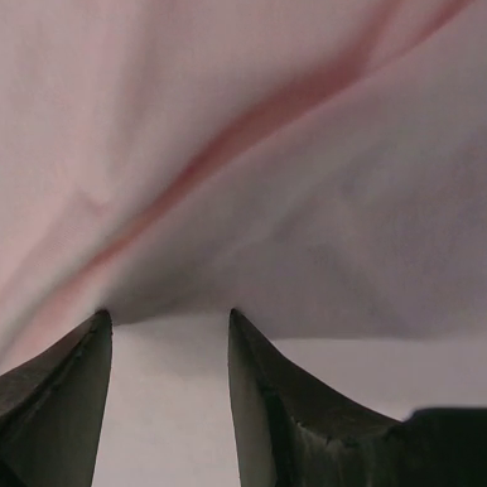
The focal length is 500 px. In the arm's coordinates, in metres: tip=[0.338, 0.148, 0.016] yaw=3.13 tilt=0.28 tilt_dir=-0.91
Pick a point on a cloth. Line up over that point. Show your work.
Cloth: pixel (331, 149)
Going straight down, the gripper lands at: (170, 316)
Error right in the image ≈ 0.038 m
Error up in the image ≈ 0.058 m
Image right, in the arm's axes = (cos(yaw), sin(yaw)) = (cos(3.13), sin(3.13)) = (-1.000, 0.012)
Image up, in the arm's axes = (-sin(yaw), cos(yaw)) = (-0.012, -1.000)
Move = error right × image right + error up × image up = 0.038 × (-1.000, 0.012) + 0.058 × (-0.012, -1.000) = (-0.039, -0.058) m
New position = tip + move = (0.338, 0.148) + (-0.039, -0.058) = (0.299, 0.090) m
Length of the move = √((-0.039)² + (-0.058)²) = 0.070 m
Lined up already (within 0.02 m)? 0.070 ≥ 0.02, so no
